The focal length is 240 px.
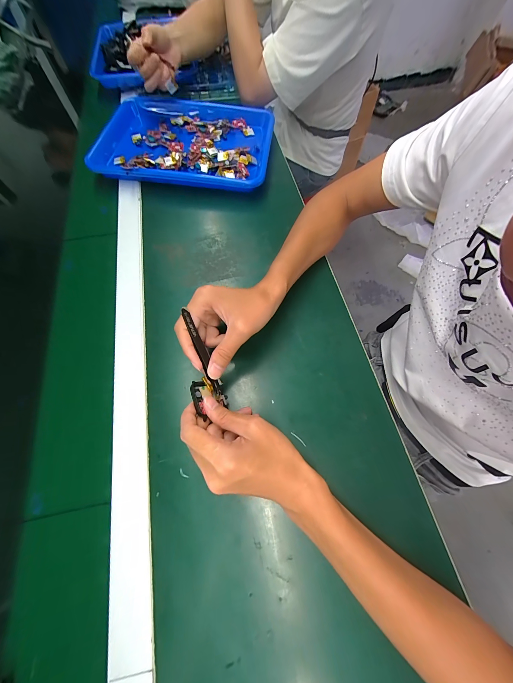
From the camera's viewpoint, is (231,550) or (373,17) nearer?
(231,550)

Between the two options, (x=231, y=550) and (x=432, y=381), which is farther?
(x=432, y=381)

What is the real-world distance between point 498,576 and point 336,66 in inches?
59.18

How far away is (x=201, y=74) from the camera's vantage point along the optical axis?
1.992 feet

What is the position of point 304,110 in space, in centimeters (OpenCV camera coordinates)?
(13.1, -64.1, 66.8)

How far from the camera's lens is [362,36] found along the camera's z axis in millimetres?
483

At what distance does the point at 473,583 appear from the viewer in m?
0.78

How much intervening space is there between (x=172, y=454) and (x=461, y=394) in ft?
1.19

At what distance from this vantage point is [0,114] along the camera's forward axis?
4.203ft

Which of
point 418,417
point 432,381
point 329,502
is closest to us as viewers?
point 329,502

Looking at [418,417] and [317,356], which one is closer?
[317,356]

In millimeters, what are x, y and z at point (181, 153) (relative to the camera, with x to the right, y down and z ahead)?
(-145, -366, 470)

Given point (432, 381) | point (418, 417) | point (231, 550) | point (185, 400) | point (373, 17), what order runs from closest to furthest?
1. point (231, 550)
2. point (185, 400)
3. point (432, 381)
4. point (418, 417)
5. point (373, 17)

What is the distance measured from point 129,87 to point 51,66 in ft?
2.91

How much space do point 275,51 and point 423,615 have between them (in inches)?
33.57

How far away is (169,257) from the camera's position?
0.40 m

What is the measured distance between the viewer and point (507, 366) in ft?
0.69

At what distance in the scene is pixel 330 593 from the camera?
0.775ft

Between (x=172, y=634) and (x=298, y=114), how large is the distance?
105.2 centimetres

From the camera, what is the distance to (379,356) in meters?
0.50

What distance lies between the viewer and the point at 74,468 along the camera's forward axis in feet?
1.79

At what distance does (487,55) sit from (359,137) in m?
0.88

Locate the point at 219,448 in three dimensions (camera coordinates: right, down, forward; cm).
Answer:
(-3.3, 9.4, 21.2)
